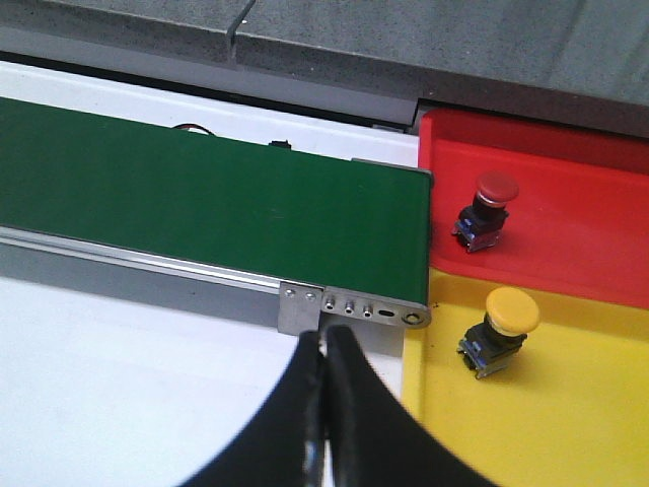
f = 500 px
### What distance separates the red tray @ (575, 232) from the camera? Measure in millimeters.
522 millimeters

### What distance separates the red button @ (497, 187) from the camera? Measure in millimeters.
445 millimeters

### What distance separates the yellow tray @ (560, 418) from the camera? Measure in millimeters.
384 millimeters

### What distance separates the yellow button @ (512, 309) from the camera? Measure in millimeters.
355 millimeters

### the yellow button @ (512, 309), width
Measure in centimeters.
3.6 centimeters

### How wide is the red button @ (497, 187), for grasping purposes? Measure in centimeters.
3.5 centimeters

